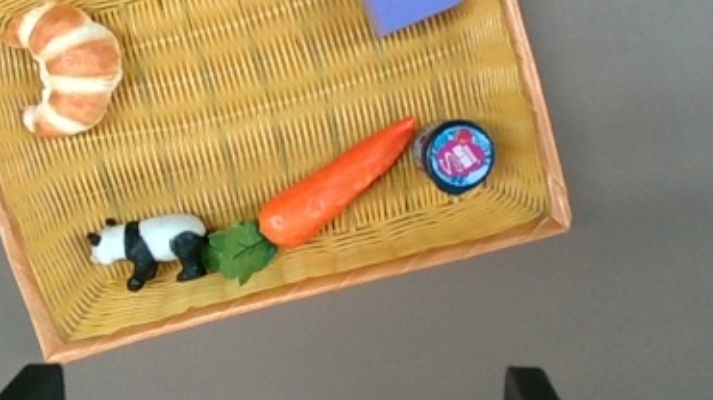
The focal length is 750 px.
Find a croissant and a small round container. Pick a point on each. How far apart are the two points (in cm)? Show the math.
Croissant: pixel (75, 52), depth ≈ 53.3 cm
Small round container: pixel (454, 150), depth ≈ 50.1 cm
Difference across the image ≈ 27.5 cm
Depth difference = 53.3 − 50.1 = 3.2 cm
Distance = √(difference across the image² + depth difference²) = √(27.5² + 3.2²) = 27.7 cm
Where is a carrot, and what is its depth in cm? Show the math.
Location: (296, 212)
Edge pixels: (265, 235), (412, 137)
Span in pixels = √((412 − 265)² + (235 − 137)²) = 177 px
True span ≈ 13.3 cm
Distance from the camera = focal length × true span ÷ span in pixels = 750 × 13.3 ÷ 177 = 56.4 cm
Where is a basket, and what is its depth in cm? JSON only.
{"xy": [258, 72], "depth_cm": 58.3}
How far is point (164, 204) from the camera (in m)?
0.589
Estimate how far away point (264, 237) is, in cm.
55.9
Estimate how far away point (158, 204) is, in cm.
58.8
